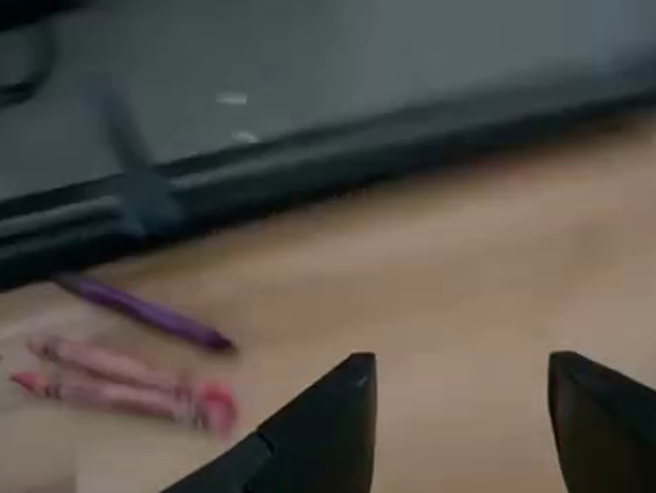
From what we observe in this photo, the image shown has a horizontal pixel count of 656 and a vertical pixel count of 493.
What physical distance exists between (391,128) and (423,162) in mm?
24

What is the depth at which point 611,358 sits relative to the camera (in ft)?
0.76

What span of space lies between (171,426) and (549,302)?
6.34 inches

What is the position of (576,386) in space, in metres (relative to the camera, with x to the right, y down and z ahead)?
(0.037, 0.021, 0.085)

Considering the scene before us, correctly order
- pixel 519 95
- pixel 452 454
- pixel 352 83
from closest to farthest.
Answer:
pixel 452 454, pixel 519 95, pixel 352 83

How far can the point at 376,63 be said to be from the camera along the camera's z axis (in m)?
1.72

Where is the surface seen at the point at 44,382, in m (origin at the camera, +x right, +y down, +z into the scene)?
(-0.110, 0.054, 0.254)

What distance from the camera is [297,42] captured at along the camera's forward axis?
181.8 centimetres

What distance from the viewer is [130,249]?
293 millimetres

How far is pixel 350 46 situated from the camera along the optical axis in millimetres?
1782

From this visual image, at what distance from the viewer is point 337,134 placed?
1.048ft

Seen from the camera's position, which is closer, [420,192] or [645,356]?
[645,356]

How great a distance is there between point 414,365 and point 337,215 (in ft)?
0.29

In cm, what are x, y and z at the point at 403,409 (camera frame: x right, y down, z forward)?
(2.9, 6.2, 22.9)

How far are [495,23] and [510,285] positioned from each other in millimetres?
1723

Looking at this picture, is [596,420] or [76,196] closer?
[596,420]

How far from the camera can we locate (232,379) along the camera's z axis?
24.6 centimetres

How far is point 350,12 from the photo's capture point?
1902mm

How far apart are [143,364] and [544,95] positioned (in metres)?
0.24

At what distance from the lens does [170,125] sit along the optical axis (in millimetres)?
1629

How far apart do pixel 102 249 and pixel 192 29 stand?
1.76 meters

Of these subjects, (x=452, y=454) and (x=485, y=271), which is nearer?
(x=452, y=454)

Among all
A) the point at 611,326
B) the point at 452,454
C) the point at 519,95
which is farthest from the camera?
the point at 519,95
